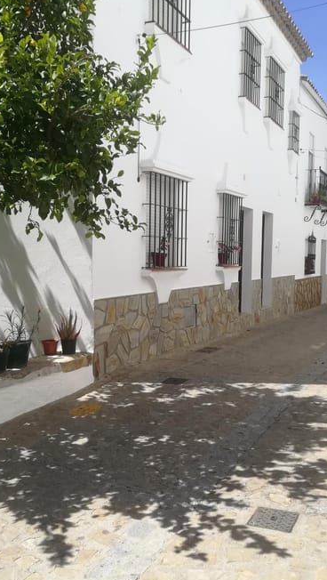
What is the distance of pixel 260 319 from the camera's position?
1284 cm

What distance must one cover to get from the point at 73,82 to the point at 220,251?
6.87m

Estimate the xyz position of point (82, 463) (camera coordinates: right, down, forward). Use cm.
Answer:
(-60, 128, 426)

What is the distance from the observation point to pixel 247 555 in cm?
300

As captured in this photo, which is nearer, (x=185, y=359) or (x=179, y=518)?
(x=179, y=518)

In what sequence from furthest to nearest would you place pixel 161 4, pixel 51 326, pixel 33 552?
pixel 161 4, pixel 51 326, pixel 33 552

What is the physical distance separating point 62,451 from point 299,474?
5.92ft

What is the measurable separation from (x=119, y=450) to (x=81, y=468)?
0.45 m

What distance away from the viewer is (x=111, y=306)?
23.1 feet

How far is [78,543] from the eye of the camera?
10.3ft

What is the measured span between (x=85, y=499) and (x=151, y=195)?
506 cm

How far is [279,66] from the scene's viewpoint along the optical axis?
43.9 feet

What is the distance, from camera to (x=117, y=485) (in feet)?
12.8

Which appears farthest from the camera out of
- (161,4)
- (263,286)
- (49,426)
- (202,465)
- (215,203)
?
(263,286)

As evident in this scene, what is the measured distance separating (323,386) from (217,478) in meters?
3.14

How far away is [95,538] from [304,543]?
115 centimetres

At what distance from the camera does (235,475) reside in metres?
4.08

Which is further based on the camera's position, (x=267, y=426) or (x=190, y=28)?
(x=190, y=28)

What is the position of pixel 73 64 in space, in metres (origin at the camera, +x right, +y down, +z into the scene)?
(-0.55, -1.38, 3.55)

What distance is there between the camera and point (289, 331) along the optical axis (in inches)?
464

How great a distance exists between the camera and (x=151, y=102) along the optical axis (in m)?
7.64

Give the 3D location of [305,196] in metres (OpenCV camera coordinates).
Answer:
(4.07, -2.69, 16.61)

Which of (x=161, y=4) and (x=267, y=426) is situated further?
(x=161, y=4)
